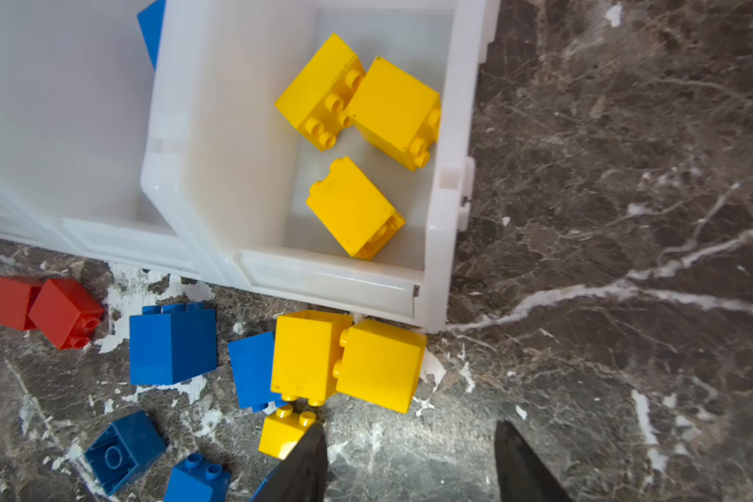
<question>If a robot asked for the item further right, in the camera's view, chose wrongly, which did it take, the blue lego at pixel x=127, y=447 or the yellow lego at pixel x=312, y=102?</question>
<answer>the blue lego</answer>
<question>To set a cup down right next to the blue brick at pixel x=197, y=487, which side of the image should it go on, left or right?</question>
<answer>left</answer>
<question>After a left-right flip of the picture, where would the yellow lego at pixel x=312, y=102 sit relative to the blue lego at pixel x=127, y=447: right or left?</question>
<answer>left</answer>
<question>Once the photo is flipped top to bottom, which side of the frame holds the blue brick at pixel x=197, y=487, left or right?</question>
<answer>left</answer>
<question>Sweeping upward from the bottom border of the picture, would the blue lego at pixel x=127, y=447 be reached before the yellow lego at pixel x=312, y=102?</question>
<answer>yes</answer>
